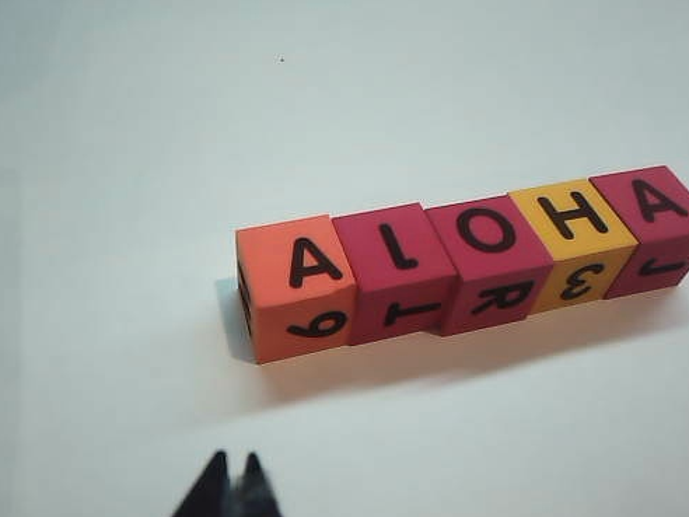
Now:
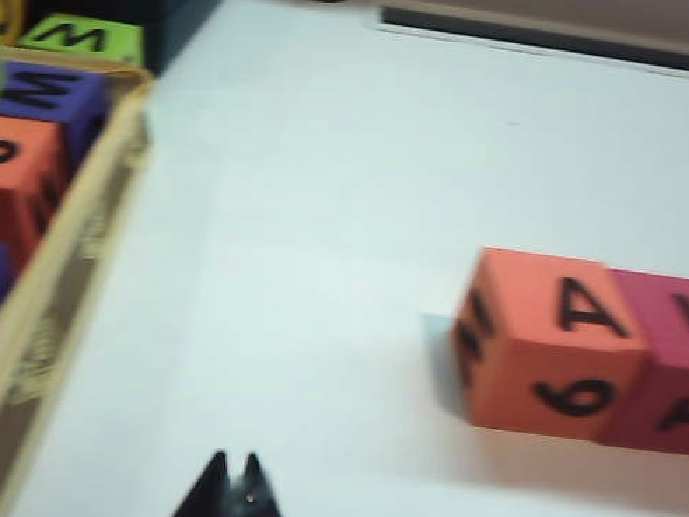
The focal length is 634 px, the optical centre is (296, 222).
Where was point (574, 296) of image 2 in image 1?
[305, 253]
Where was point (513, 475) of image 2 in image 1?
[291, 392]
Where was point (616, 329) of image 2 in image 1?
[333, 274]
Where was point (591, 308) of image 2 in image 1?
[316, 261]
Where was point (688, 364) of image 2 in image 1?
[382, 287]
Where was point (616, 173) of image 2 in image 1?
[372, 86]
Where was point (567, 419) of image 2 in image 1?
[322, 339]
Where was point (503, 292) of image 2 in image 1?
[249, 269]
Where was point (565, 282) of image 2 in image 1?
[297, 243]
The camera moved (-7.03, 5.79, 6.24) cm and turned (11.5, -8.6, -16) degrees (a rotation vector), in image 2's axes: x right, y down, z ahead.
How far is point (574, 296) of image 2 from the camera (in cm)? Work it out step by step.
Same point in image 1: (305, 253)
Lens distortion: small
Corrected for the turn = (305, 253) rotated by (-11.5, 8.6, 16) degrees = (374, 398)
Parallax in x = 374 - 574 = -200 px
Pixels from centre = 374 - 296 = 78 px
Depth = (focal length × move right - pixels from centre × move ahead) / parallax = (634 × (-7.03) - 78 × 6.24) / (-200) = (-4457.02 - 486.72) / (-200) = -4943.74 / (-200) = 24.7 cm
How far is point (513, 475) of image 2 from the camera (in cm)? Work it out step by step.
Same point in image 1: (291, 392)
Lens distortion: small
Corrected for the turn = (291, 392) rotated by (-11.5, 8.6, 16) degrees = (320, 543)
Parallax in x = 320 - 513 = -193 px
Pixels from centre = 320 - 296 = 24 px
Depth = (focal length × move right - pixels from centre × move ahead) / parallax = (634 × (-7.03) - 24 × 6.24) / (-193) = (-4457.02 - 149.76) / (-193) = -4606.78 / (-193) = 23.9 cm
